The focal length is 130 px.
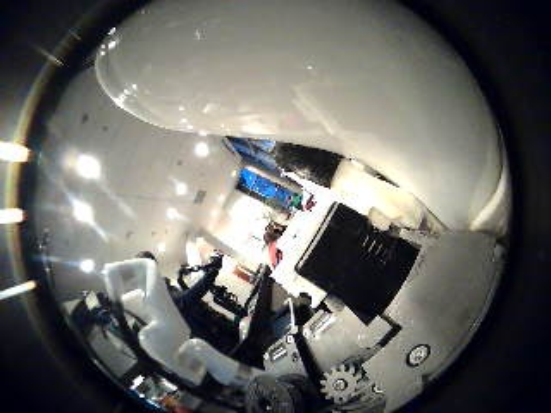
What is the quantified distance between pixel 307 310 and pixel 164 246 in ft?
16.180

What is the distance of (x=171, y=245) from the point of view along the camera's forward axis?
3.779m

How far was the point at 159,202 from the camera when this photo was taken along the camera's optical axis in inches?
115.05

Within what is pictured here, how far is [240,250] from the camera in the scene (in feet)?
18.153

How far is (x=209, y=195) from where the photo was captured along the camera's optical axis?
4987 millimetres

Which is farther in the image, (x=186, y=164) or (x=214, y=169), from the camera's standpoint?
(x=214, y=169)

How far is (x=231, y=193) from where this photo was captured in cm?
634.1

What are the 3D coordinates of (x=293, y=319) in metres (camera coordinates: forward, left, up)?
(0.576, -0.106, -0.654)

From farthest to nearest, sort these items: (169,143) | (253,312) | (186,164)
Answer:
1. (186,164)
2. (169,143)
3. (253,312)

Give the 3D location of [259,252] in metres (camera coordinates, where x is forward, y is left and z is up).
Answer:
(5.542, 0.695, -2.142)

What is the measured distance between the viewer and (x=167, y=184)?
3.040m

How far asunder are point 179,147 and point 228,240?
424.8cm

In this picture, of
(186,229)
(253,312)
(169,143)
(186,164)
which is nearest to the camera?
(253,312)

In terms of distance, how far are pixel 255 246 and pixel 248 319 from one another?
533.6 centimetres

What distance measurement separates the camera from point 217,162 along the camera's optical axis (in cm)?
471.1

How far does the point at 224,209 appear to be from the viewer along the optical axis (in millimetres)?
6025

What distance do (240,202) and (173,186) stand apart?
10.648 ft

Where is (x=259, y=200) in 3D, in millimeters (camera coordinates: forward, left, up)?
(6216, 754, 162)

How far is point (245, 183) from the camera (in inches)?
256.21

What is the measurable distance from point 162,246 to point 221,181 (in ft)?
11.393

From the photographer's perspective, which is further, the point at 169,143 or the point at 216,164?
the point at 216,164

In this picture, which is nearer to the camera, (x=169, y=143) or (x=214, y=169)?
(x=169, y=143)

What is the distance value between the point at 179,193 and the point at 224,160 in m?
2.290
